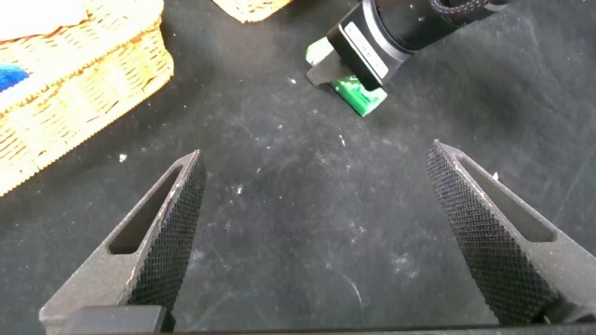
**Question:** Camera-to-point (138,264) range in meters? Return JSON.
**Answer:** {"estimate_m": 0.066}

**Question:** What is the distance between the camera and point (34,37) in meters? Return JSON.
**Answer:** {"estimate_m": 0.243}

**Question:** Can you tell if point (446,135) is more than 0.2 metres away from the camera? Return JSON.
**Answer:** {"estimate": true}

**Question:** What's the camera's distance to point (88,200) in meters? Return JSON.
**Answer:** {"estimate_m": 0.211}

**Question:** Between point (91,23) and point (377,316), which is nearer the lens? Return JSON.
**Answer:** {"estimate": "point (377,316)"}

